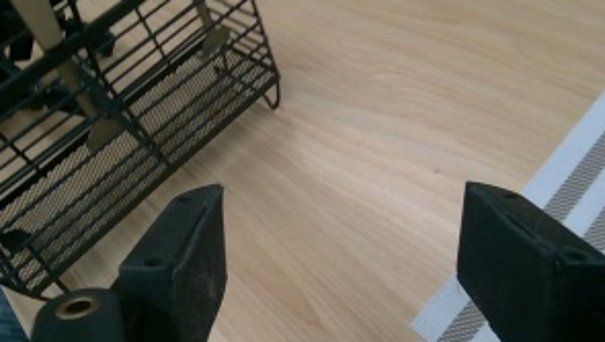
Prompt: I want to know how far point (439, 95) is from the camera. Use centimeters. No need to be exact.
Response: 29 cm

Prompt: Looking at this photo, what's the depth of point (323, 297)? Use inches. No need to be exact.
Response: 9 in

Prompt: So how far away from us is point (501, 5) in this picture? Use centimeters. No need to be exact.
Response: 33 cm

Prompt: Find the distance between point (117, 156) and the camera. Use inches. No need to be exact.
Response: 13 in

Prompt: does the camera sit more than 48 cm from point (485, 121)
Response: no

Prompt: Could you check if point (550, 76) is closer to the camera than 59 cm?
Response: yes

